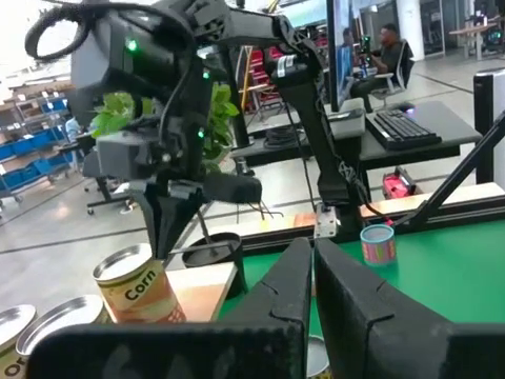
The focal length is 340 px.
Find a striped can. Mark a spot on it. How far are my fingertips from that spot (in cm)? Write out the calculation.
Where the fingertips would meet: at (312, 252), depth ≈ 11.0 cm
Striped can: at (377, 235), depth ≈ 65.9 cm
Ahead = object depth − fingertip depth = 65.9 − 11.0 = 54.9 cm
Right of the fingertips ≈ 17.6 cm
Down from the fingertips ≈ 6.3 cm
Straight-line distance = √(ahead² + right² + down²) = √(54.9² + 17.6² + 6.3²) = 58.0 cm
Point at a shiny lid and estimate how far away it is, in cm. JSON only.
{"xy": [80, 311], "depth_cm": 29.6}
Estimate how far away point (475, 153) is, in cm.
65.5
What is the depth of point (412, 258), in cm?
64.1
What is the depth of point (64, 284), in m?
2.705
